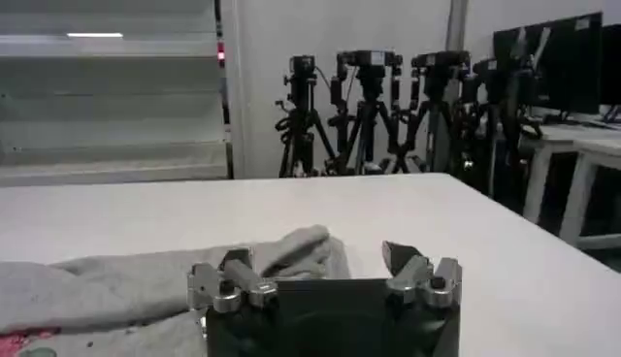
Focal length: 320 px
Between the shirt near (x=146, y=280) and the point at (x=534, y=179), what's closest to the camera?
The shirt near (x=146, y=280) is the nearer one.
Next: the point at (x=572, y=290) or the point at (x=16, y=244), which is closer to the camera?
Pretty sure it's the point at (x=572, y=290).
How far is the point at (x=420, y=115) from me, looking through this camera, in inches?
Its depth is about 52.0 inches.
Of the point at (x=16, y=257) and the point at (x=120, y=165), which has the smaller depth?
The point at (x=16, y=257) is in front.
Checking: how far is the point at (x=448, y=117) from my camera right now, in inches?
It's 49.5 inches away.
